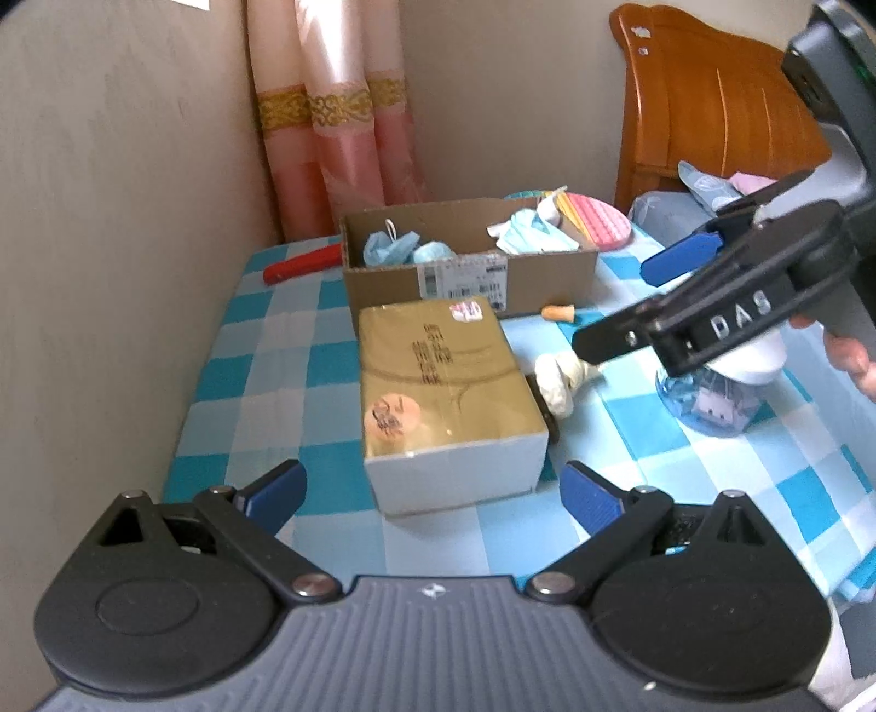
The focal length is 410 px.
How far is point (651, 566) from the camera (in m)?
0.056
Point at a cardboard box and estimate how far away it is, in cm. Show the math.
Location: (454, 431)
Edges: (363, 414), (530, 391)
Apparent size = √((530 − 363)² + (414 − 391)²) = 169 px
Real size ≈ 9.1 cm
Depth = focal length × real size ÷ apparent size = 410 × 9.1 ÷ 169 = 22.1 cm
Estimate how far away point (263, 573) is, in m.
0.061
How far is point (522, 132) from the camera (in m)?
1.060
